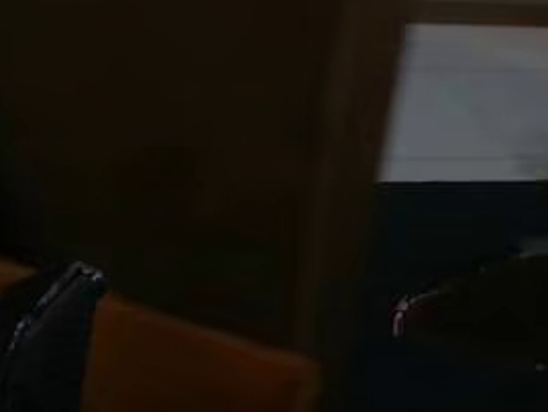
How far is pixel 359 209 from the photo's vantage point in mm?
731

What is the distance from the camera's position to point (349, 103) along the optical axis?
2.215ft

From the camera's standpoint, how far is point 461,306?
0.16m

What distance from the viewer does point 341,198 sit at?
2.368 feet

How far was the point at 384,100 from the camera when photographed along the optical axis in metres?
0.68

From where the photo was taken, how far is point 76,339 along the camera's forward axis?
9.8 cm

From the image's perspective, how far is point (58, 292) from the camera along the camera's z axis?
0.09 meters

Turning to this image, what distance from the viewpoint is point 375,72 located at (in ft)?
2.21

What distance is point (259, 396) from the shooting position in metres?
0.49
